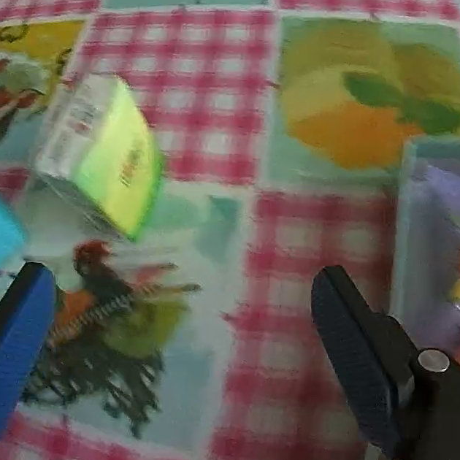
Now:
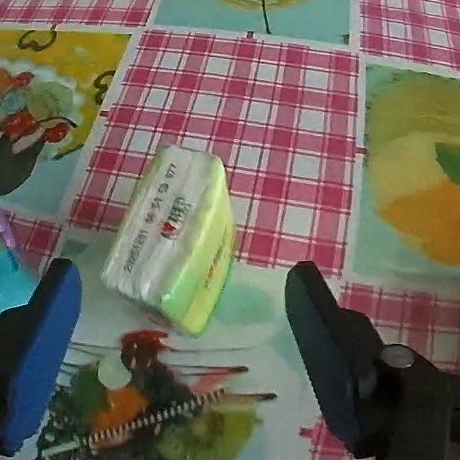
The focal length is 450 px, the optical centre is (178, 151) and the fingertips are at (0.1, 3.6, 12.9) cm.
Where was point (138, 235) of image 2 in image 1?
[60, 135]
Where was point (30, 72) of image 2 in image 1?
[6, 59]
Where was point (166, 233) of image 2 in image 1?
[80, 131]
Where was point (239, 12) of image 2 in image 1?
out of view
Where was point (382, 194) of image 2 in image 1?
[293, 117]
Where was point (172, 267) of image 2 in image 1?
[83, 155]
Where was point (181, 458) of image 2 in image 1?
[121, 345]
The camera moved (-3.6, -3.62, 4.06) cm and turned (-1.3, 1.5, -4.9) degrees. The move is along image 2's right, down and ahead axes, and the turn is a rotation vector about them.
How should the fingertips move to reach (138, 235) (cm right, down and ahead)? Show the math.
Match in image 1: (60, 135)
Lens distortion: small
Without the rotation = (60, 135) rotated by (1.3, -1.5, 4.9) degrees = (49, 114)
Disparity in y = 114 - 235 = -121 px
Pixels from centre = 114 - 151 = -37 px
Depth = (focal length · move down - pixels from centre · move ahead) / disparity = (450 · (-3.62) - (-37) · 4.06) / (-121) = (-1629 - (-150.22)) / (-121) = -1478.78 / (-121) = 12.2 cm
Right of the camera = (x - centre x) · depth / focal length = (138 - 178) · 12.2 / 450 = -1.1 cm
Down from the camera = (y - centre y) · depth / focal length = (235 - 151) · 12.2 / 450 = 2.3 cm
From the fingertips = (right, down, depth) - fingertips = (-1.1, 2.3, 12.2) - (0.1, 3.6, 12.9) = (-1.2, -1.3, -0.7) cm
Between the fingers? maybe
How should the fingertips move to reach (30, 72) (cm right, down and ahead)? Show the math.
Match in image 1: (6, 59)
Lens distortion: too large to triangulate
Depth by eye ≈ 25.2 cm
Right of the camera ≈ -8.7 cm
Down from the camera ≈ -4.6 cm
From the fingertips = (right, down, depth) - fingertips = (-8.7, -4.6, 25.2) - (0.1, 3.6, 12.9) = (-8.8, -8.2, 12.3) cm
Between the fingers? no
